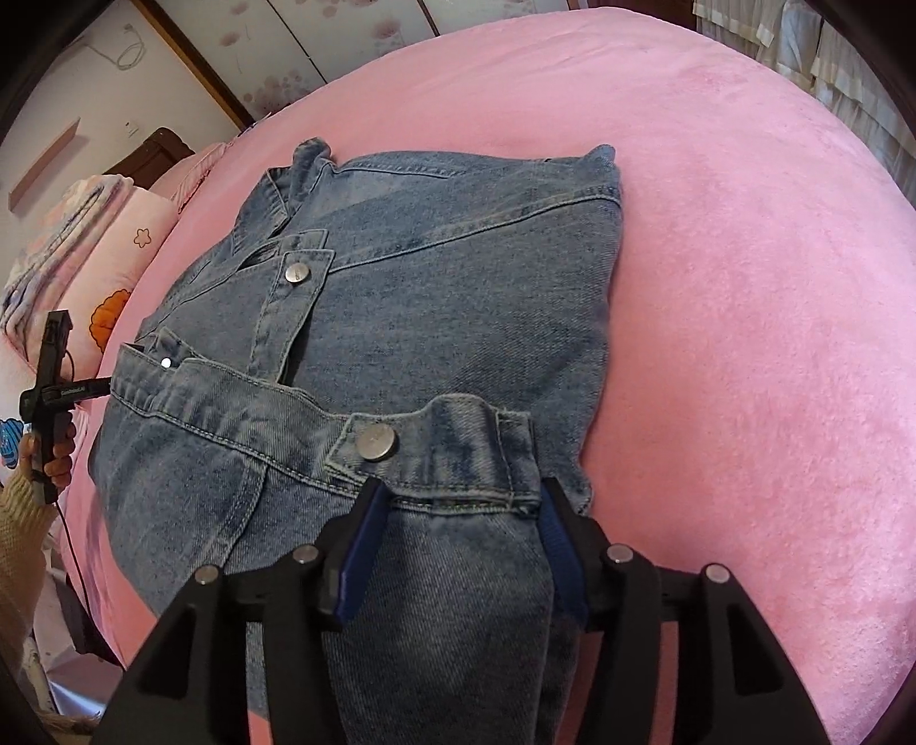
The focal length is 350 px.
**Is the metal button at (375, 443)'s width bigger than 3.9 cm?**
no

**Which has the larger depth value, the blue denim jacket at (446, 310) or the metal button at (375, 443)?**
That's the blue denim jacket.

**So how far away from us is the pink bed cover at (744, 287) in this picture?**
Approximately 11.2 cm.

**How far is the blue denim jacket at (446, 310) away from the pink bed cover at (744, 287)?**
They're about 14.2 cm apart.

